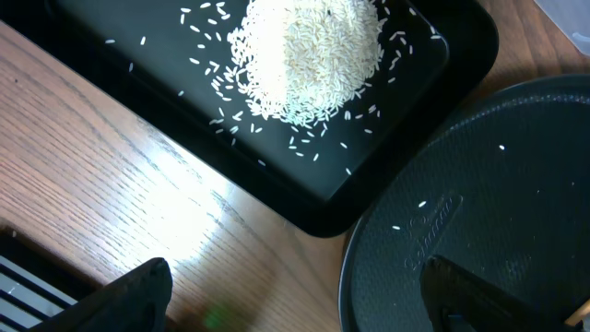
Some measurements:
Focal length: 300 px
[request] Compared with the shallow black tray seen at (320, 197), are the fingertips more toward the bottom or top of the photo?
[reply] bottom
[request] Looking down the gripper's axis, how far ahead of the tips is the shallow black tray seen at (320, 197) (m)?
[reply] 0.144 m
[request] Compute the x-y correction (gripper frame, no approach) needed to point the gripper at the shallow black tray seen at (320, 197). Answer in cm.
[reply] right 2.0 cm, then down 6.2 cm
